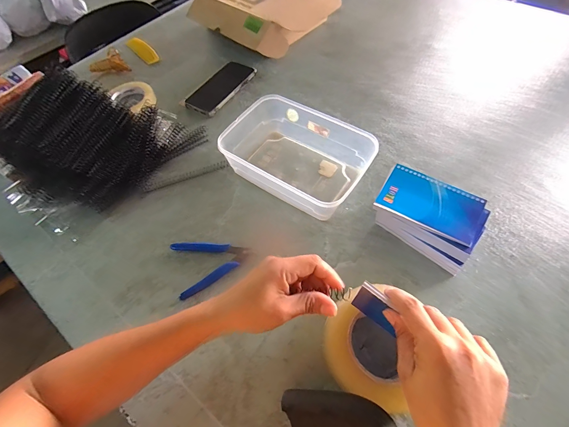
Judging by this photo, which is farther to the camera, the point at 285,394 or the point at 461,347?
the point at 285,394

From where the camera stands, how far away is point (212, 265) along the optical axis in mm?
430

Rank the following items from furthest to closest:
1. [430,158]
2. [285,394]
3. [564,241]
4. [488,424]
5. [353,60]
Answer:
[353,60] → [430,158] → [564,241] → [285,394] → [488,424]

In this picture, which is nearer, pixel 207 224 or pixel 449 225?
pixel 449 225

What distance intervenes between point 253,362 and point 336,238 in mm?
209

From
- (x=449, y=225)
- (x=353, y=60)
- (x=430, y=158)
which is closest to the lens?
(x=449, y=225)

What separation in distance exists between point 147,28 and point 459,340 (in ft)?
3.528

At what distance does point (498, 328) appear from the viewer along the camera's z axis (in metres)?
0.370

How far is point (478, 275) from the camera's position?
1.331 ft

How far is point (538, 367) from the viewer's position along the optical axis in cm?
34.5

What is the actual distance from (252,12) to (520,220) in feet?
2.348

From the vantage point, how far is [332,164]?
1.702 feet

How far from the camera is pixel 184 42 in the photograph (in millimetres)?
805

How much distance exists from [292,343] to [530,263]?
0.357 metres

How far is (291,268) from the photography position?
270 mm

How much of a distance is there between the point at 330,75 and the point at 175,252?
1.728 feet

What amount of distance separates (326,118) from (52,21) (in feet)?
4.077

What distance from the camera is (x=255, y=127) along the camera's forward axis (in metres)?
0.540

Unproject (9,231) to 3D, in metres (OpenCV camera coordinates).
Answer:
(-0.498, 0.032, 0.520)

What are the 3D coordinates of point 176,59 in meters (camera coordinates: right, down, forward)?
(-0.286, -0.410, 0.762)

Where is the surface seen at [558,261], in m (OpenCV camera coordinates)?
(0.392, 0.069, 0.410)

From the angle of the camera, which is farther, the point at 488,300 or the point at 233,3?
the point at 233,3

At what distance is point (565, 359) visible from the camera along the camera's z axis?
0.346m
